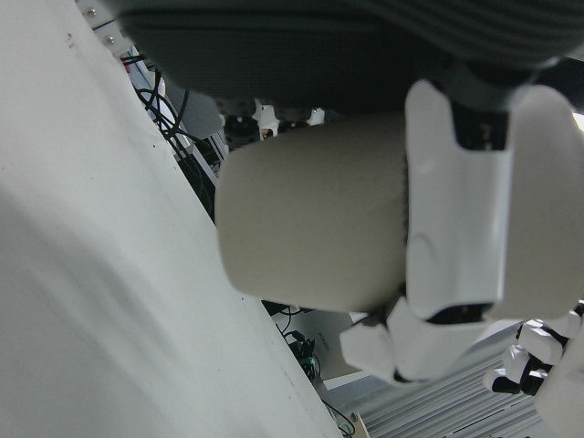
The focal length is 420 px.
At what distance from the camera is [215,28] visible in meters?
0.074

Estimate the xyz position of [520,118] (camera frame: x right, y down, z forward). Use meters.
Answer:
(0.050, -0.022, 0.093)

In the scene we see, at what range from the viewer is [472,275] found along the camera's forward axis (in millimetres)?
78

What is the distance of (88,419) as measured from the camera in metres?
0.187

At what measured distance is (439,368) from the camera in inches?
3.78

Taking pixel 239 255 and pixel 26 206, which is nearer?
pixel 239 255

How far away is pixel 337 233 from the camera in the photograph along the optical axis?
0.103 metres

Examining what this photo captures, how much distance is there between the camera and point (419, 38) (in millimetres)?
71

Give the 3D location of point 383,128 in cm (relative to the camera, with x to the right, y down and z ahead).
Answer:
(2.2, -2.2, 10.4)

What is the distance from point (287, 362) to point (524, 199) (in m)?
0.677

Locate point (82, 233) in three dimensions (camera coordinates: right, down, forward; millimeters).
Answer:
(-126, 10, 253)

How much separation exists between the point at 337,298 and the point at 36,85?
0.892 ft

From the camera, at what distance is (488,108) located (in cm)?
7.0

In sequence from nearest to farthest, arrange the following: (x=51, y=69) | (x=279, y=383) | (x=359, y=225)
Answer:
(x=359, y=225) → (x=51, y=69) → (x=279, y=383)

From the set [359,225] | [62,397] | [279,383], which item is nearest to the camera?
[359,225]

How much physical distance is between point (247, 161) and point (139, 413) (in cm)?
17.9

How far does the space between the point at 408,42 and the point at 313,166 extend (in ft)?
0.128

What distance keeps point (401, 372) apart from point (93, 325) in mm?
180

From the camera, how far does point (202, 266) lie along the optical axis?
46.8cm

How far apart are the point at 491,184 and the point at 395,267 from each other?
0.115 feet

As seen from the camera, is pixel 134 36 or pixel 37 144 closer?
pixel 134 36

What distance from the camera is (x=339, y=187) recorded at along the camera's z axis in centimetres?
10.2

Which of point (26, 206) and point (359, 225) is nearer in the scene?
point (359, 225)
